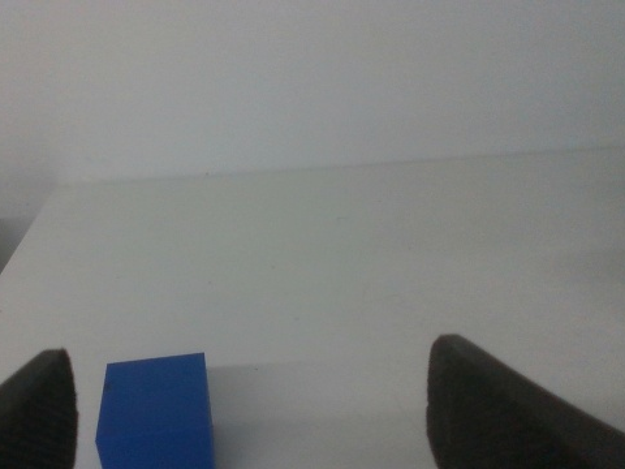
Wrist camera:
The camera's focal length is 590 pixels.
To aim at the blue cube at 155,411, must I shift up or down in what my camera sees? Down.
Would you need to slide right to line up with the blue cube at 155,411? No.
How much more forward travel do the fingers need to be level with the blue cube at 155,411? 5.1in.
